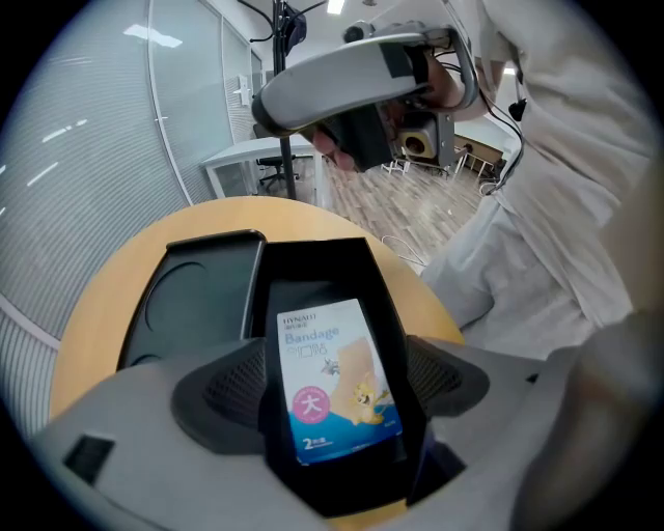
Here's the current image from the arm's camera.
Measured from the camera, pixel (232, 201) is 39 cm away.
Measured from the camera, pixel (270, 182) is 209 cm away.
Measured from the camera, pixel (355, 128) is 9 cm away.
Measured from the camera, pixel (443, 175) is 278 cm away.
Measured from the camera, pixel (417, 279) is 22 cm away.
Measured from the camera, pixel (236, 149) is 107 cm away.
